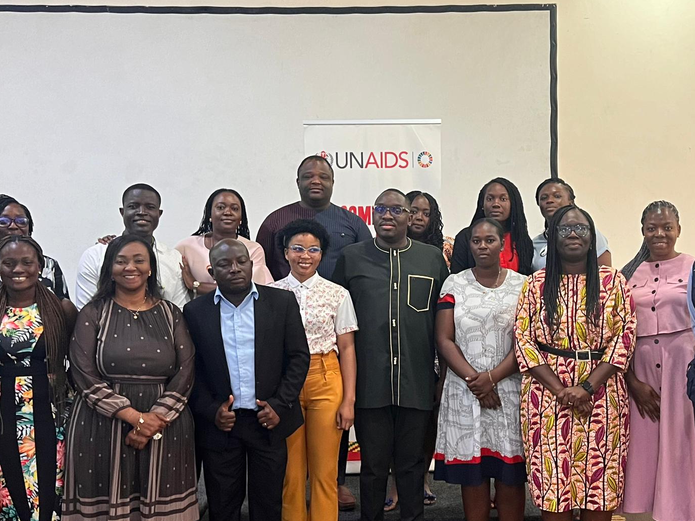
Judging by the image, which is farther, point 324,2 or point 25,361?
point 324,2

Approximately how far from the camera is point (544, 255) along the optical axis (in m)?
4.04

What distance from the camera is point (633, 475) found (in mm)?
3340

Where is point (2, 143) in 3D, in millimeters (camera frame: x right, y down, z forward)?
(-2394, -811, 5933)

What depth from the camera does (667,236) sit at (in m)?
3.30

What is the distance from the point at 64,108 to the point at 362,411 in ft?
11.6

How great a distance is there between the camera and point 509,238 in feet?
13.5

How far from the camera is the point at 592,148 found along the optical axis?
18.7ft

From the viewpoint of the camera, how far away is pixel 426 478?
15.5ft

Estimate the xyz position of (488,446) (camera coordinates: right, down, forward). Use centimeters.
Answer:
(63, 82, 352)

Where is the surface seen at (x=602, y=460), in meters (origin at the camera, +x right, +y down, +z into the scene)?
(1.05, 0.83, 3.24)

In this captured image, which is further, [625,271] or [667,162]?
[667,162]

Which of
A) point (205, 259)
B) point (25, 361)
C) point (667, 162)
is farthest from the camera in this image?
point (667, 162)

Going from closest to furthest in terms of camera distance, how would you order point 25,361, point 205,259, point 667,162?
point 25,361, point 205,259, point 667,162

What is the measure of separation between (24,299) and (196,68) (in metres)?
3.01

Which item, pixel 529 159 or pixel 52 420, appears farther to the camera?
pixel 529 159

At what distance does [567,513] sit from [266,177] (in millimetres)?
3354

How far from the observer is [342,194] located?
574 centimetres

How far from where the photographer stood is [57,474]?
328 centimetres

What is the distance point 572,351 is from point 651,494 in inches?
29.3

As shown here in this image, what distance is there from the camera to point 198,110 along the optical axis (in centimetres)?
587

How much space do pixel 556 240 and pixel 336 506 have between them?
60.9 inches

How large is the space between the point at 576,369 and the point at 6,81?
4.60 metres
